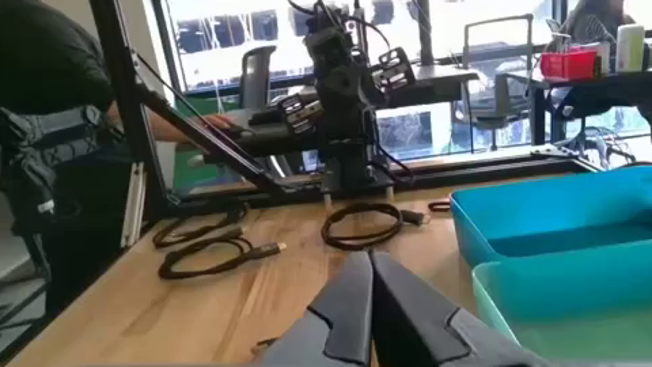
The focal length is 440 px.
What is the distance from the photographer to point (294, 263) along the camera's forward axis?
1.852ft

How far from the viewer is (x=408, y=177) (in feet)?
2.642

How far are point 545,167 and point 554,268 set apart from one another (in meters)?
0.433

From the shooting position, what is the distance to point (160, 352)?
1.381 ft

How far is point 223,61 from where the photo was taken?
3.808 m

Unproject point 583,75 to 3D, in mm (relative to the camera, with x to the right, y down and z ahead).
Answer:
(1301, -545, 2200)

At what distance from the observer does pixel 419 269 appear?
1.660 ft

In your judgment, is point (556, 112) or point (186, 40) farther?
point (186, 40)

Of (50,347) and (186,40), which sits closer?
(50,347)

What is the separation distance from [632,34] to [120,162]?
239.3 centimetres

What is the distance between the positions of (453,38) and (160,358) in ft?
11.104

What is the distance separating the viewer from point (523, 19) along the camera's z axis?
3145 mm

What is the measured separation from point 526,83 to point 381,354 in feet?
9.882

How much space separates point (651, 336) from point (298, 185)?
0.600 m

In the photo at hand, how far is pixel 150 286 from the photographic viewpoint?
55.8 cm

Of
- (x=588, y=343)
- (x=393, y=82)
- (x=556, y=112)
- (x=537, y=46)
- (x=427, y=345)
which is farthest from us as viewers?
(x=537, y=46)

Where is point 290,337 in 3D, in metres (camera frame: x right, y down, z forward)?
(-0.005, 0.023, 0.064)

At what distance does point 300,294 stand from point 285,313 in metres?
0.036

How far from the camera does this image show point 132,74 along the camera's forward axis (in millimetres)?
730

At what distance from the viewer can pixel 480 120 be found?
3321 millimetres

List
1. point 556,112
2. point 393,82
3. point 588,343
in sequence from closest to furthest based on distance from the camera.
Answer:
point 588,343, point 393,82, point 556,112

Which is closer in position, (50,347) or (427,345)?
(427,345)

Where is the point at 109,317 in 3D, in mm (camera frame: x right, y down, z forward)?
(-246, 152, 498)
